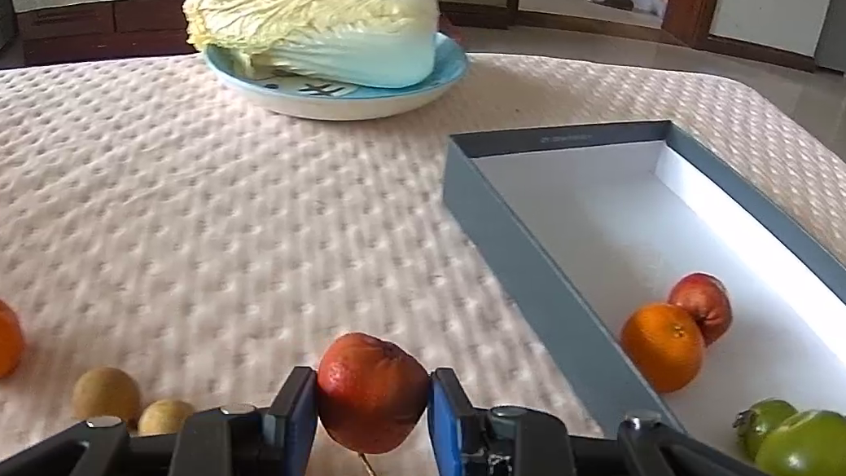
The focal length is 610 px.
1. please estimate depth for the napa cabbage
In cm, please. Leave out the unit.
42.1
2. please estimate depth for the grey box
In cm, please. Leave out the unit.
27.8
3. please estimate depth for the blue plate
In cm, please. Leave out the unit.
43.4
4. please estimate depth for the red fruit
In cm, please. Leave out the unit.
13.7
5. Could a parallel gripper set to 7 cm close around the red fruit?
yes
